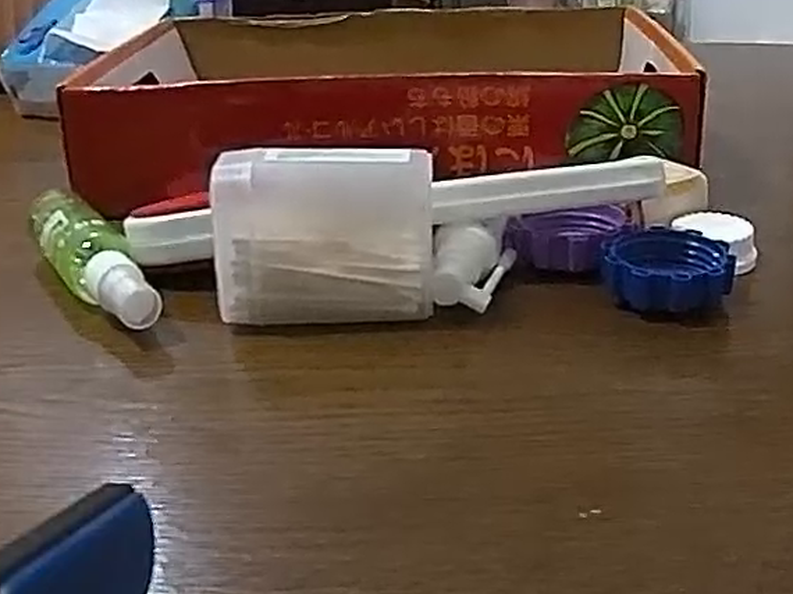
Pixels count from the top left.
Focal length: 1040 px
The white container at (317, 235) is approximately 3.2 inches in width.
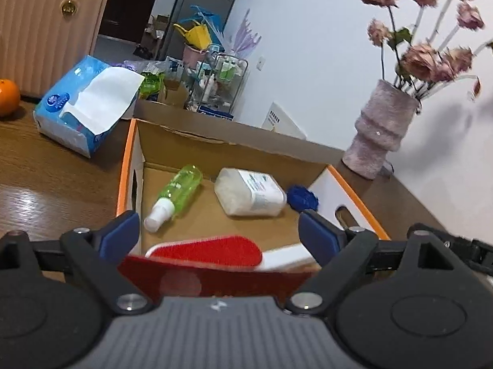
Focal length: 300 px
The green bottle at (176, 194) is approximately 1.3 inches in width.
